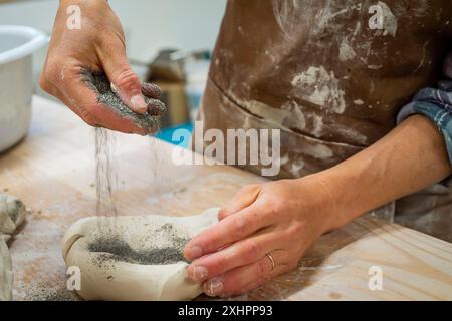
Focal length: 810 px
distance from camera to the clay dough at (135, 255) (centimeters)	89.7
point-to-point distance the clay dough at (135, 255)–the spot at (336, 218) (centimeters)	23.8
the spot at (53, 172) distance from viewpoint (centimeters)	112.9
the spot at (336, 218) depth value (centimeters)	94.7
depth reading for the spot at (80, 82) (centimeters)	87.2
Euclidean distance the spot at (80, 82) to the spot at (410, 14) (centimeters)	39.7
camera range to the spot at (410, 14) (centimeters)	96.7
